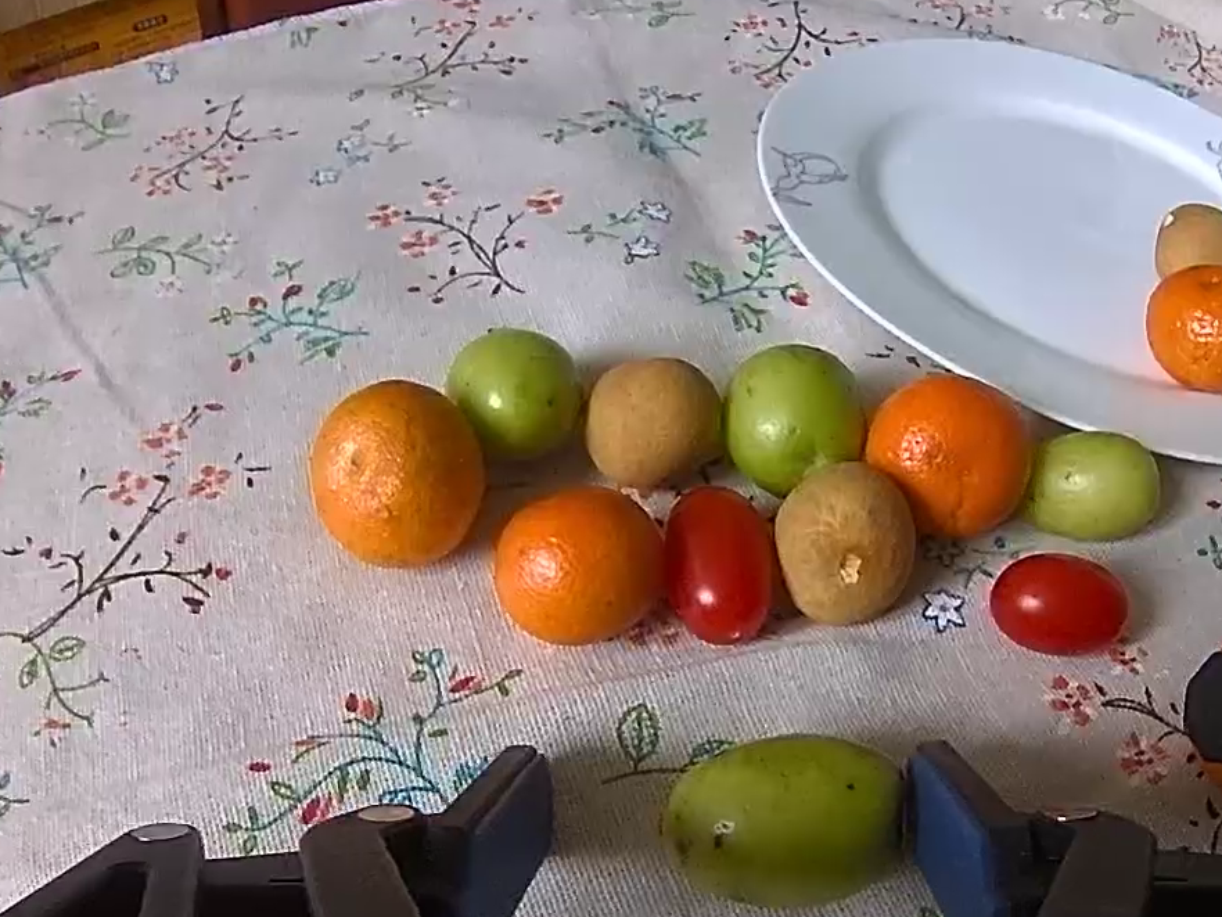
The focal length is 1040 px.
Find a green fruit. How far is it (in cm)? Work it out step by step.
Location: (786, 819)
Opposite edges: (780, 737), (783, 908)
Size in the image = sqrt((783 - 780)**2 + (908 - 737)**2) = 171 px
Physical size ~ 2.6 cm
Distance = focal length * physical size / size in the image = 1040 * 2.6 / 171 = 15.8 cm
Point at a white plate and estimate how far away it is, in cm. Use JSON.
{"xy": [1012, 172], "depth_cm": 30.5}
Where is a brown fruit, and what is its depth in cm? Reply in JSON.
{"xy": [1201, 241], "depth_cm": 25.5}
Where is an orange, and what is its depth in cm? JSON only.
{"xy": [1208, 327], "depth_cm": 22.9}
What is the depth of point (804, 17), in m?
0.350
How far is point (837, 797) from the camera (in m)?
0.147
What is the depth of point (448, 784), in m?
0.166
